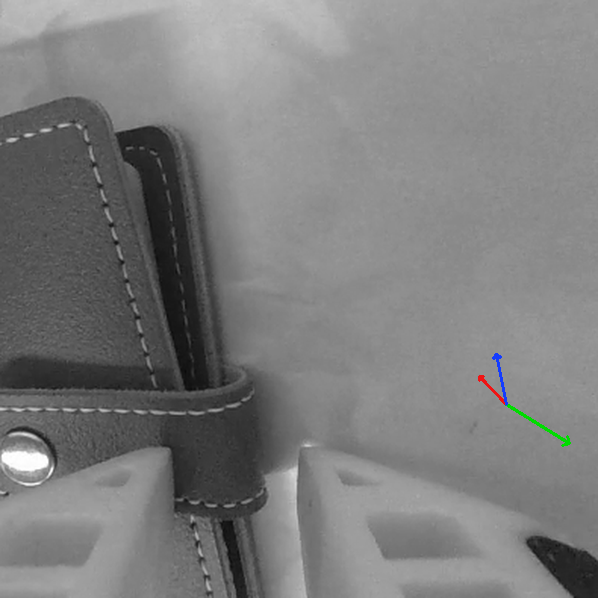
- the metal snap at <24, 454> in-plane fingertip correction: Left 34 millimetres; up 3 millimetres
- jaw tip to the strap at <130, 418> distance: 20 millimetres
